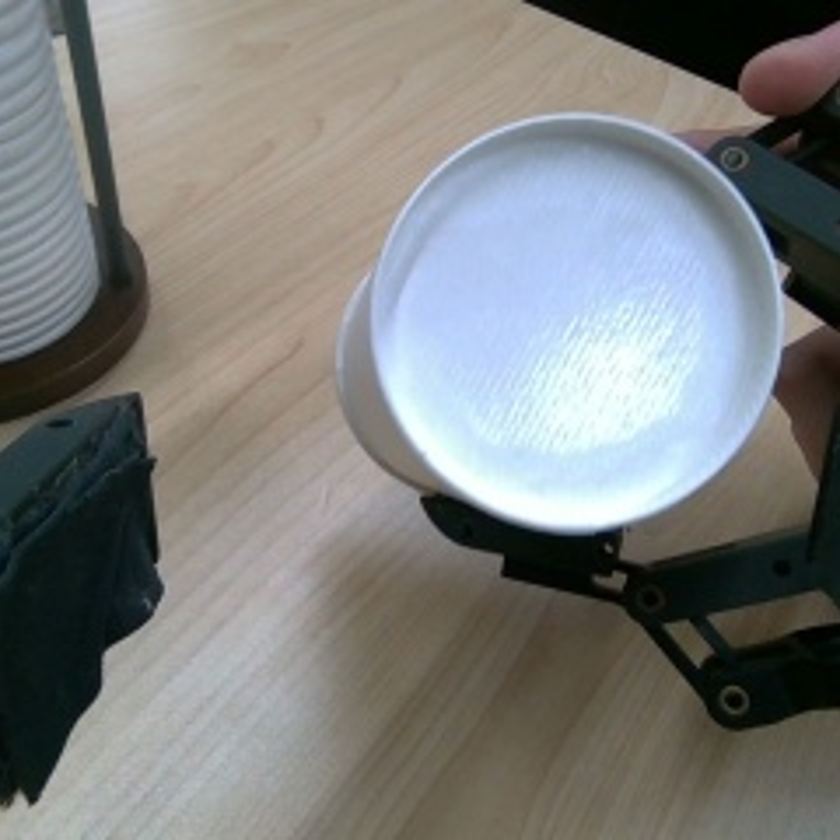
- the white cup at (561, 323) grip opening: 53 millimetres.
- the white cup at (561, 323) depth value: 101 millimetres.
